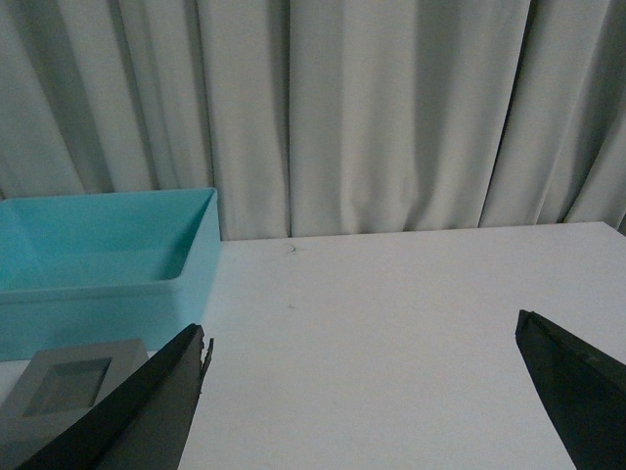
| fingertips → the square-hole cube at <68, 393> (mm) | 330 |
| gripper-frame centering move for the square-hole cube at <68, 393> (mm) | left: 216, then down: 206 |
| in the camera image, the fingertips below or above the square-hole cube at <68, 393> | above |
